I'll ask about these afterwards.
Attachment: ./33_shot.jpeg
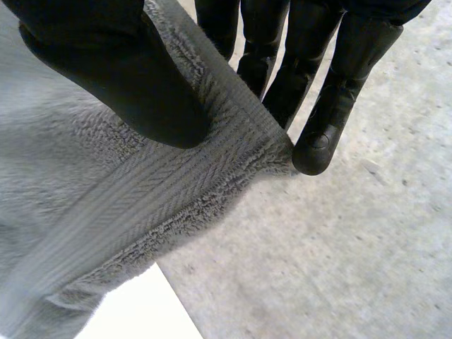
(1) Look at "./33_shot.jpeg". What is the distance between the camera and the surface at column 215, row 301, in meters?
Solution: 0.690
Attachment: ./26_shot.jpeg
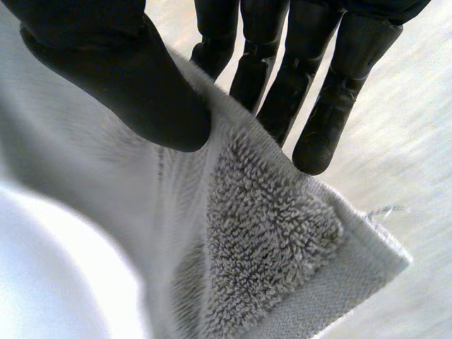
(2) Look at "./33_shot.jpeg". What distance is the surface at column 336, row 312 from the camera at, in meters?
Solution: 0.596
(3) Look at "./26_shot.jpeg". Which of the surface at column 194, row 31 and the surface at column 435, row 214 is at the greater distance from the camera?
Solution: surface at column 194, row 31
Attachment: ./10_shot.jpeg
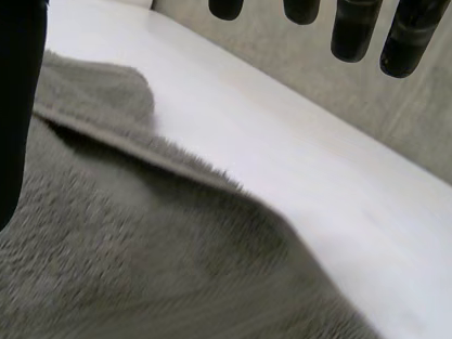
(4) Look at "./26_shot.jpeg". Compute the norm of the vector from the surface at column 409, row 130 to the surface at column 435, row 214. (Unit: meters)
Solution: 0.164
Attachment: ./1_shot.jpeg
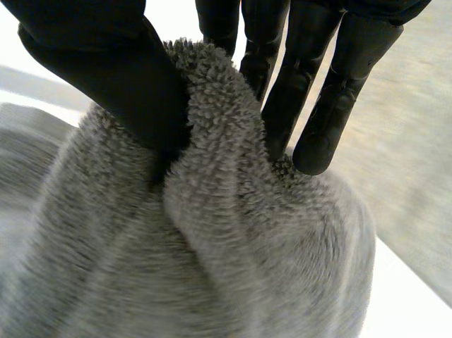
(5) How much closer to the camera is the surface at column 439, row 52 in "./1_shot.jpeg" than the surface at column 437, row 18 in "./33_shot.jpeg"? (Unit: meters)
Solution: 0.092
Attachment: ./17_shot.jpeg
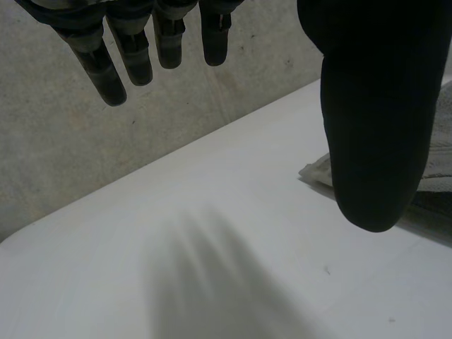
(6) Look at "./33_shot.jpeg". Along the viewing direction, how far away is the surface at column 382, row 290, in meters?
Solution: 0.573
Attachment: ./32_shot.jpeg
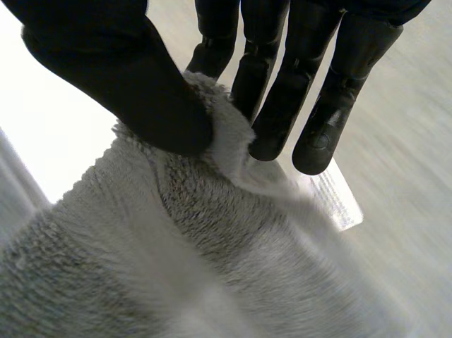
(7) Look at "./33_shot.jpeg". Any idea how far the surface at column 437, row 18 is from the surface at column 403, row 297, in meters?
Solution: 0.609
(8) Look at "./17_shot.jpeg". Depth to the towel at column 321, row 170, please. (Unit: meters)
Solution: 0.301
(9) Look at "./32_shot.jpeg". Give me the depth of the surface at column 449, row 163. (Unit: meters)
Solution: 0.452
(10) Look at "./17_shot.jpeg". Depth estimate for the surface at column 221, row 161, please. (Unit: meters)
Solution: 0.472
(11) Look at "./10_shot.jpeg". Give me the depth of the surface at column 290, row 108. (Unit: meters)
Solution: 0.582
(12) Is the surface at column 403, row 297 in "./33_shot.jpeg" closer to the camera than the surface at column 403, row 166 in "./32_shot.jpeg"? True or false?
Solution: False.
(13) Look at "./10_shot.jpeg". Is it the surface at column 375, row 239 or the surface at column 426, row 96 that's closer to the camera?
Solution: surface at column 375, row 239
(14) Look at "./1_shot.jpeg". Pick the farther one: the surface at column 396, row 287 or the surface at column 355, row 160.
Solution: surface at column 355, row 160
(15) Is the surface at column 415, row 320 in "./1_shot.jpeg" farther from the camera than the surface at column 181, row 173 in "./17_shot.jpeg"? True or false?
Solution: False.
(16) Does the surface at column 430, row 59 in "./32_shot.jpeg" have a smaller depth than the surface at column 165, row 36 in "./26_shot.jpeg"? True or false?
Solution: True.
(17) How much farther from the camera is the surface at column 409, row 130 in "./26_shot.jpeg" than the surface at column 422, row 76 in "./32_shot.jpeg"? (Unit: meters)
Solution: 0.077
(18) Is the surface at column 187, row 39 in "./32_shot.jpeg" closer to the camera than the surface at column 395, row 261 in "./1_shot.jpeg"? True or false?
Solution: False.
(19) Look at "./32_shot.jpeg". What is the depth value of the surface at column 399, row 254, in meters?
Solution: 0.487
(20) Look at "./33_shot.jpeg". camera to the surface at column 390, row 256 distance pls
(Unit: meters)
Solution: 0.577
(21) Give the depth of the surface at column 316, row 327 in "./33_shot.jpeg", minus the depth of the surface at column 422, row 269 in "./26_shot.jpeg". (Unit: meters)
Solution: 0.128
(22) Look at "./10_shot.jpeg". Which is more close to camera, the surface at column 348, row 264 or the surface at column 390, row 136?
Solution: surface at column 348, row 264
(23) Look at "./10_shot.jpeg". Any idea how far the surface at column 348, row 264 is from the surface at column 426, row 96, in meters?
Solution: 0.379
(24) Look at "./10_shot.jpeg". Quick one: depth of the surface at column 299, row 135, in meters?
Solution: 0.479
